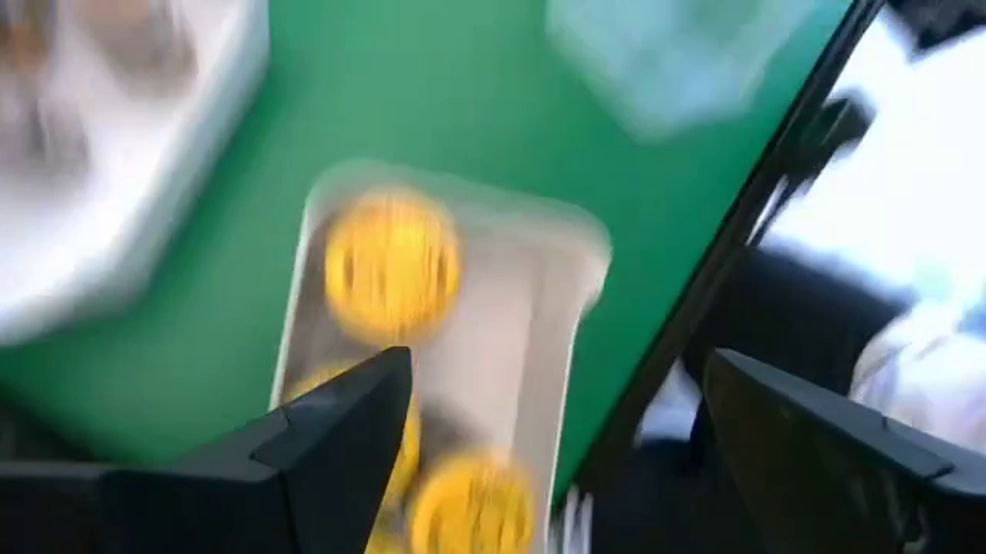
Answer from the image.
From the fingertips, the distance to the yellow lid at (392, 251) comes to 8.5 cm.
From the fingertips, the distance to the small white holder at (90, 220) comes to 25.1 cm.
